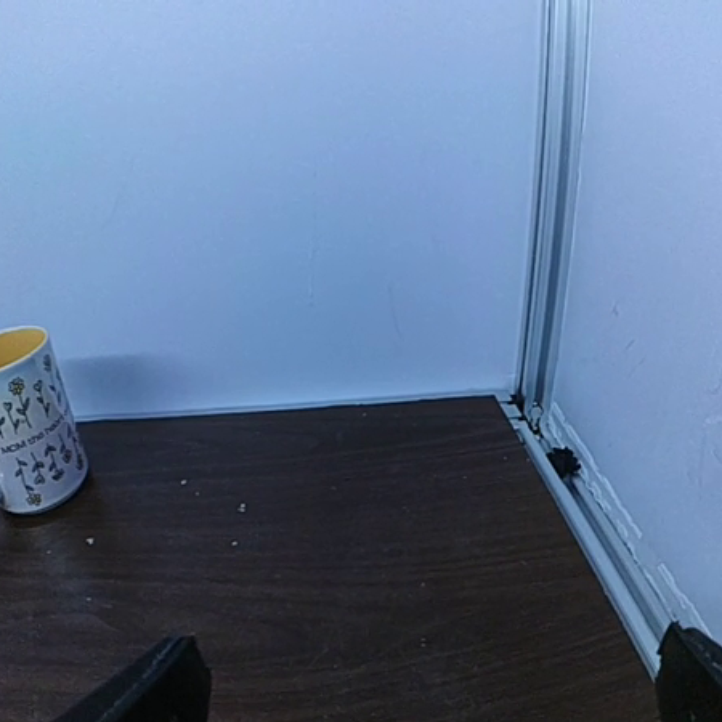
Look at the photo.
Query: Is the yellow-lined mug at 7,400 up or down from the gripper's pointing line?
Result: Down.
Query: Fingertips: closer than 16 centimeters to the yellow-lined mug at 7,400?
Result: No.
